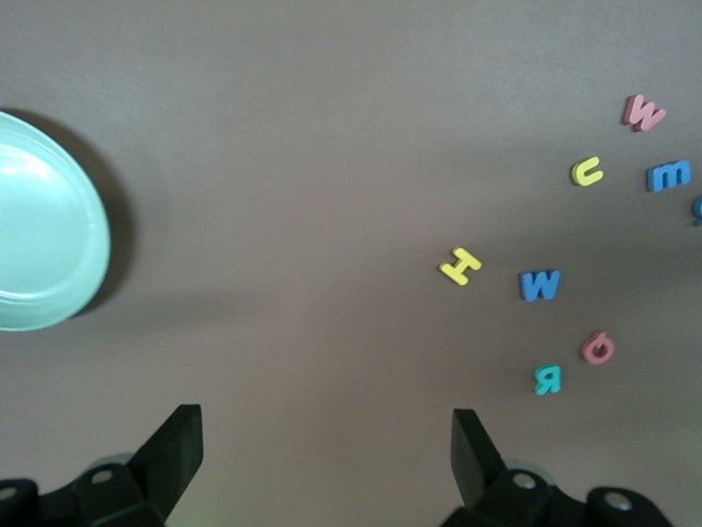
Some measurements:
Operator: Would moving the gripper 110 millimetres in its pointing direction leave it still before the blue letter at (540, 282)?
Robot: Yes.
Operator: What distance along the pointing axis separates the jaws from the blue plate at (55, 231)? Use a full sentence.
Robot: Along where the gripper points, the separation between its tips and the blue plate at (55, 231) is 23.1 centimetres.
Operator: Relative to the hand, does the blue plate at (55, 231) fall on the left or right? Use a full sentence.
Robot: To grasp the blue plate at (55, 231), the jaws have to slide left.
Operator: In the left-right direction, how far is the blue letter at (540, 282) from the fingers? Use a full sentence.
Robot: The left/right gap between the gripper fingers and the blue letter at (540, 282) measures 20.2 centimetres right.
